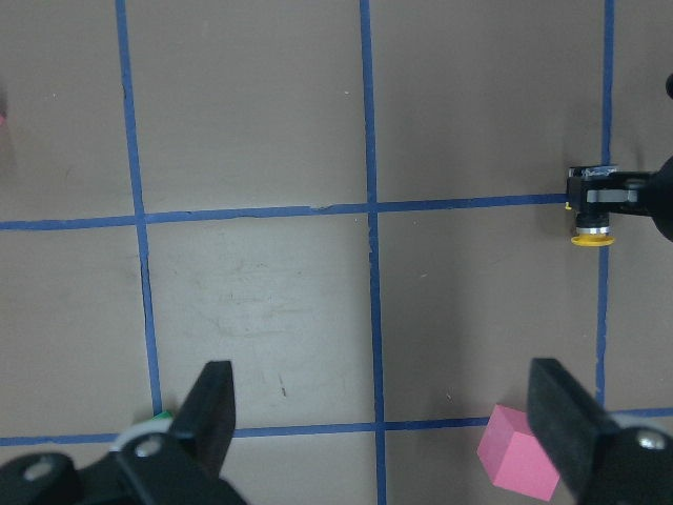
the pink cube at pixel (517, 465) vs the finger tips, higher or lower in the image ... Lower
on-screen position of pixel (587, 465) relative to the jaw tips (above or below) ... Below
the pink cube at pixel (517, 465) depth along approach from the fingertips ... 27 cm
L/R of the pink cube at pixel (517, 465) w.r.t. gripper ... Right
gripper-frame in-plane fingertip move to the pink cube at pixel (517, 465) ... 15 cm to the right and 23 cm down
